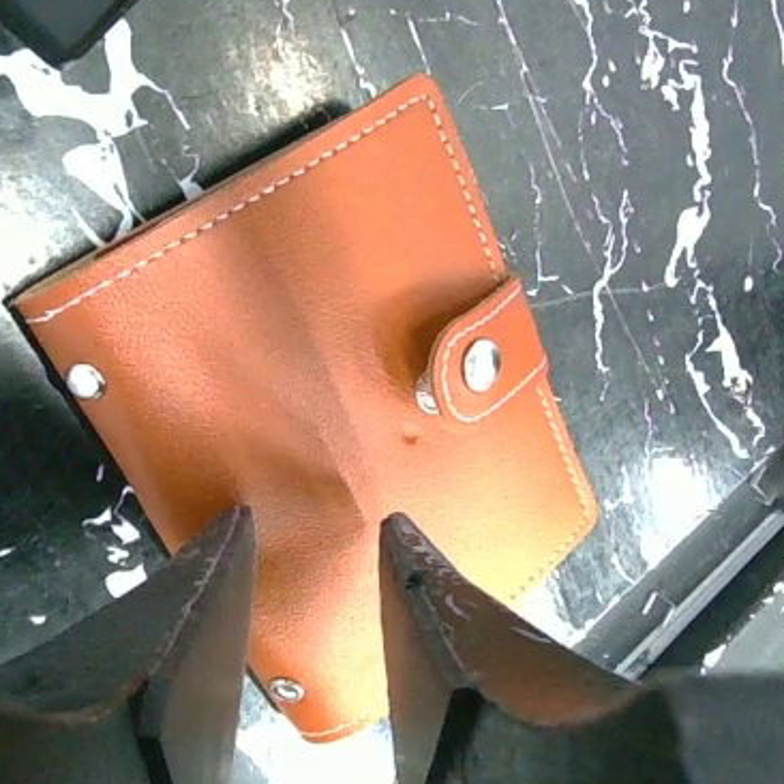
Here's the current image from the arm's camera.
Operator: Robot, how far are your fingertips from the small brown leather-like folding wallet? Answer in meters.
Robot: Approx. 0.032m
